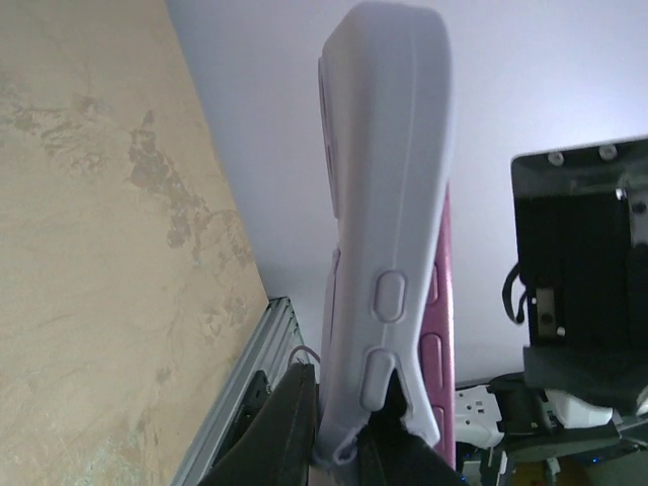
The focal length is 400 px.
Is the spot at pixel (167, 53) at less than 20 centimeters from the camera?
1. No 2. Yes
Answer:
1
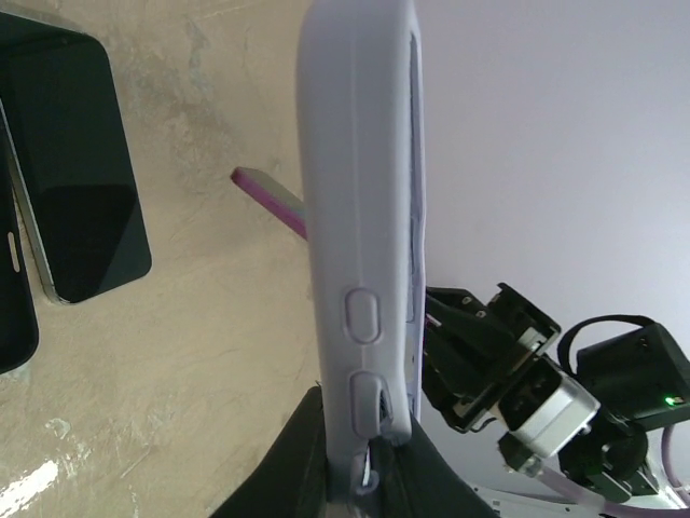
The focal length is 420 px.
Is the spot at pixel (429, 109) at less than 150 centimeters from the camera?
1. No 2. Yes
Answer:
2
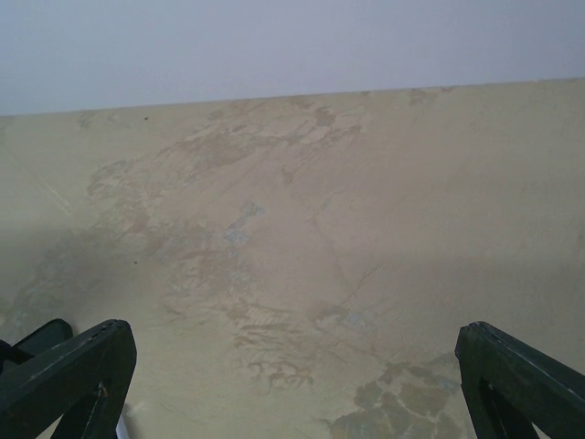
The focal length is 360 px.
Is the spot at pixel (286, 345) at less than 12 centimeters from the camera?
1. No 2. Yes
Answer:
1
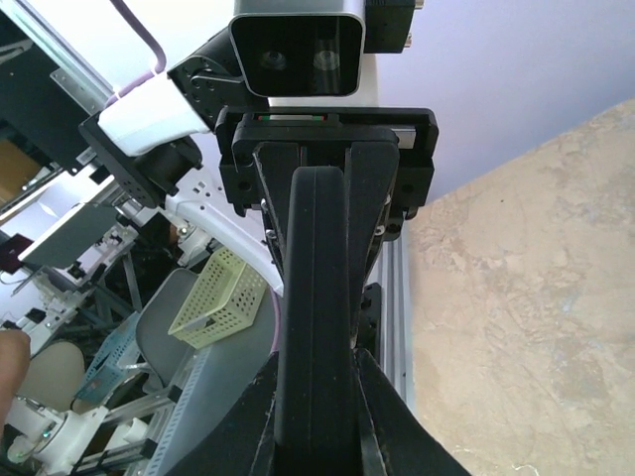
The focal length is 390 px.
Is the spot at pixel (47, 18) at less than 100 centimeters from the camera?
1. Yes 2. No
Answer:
1
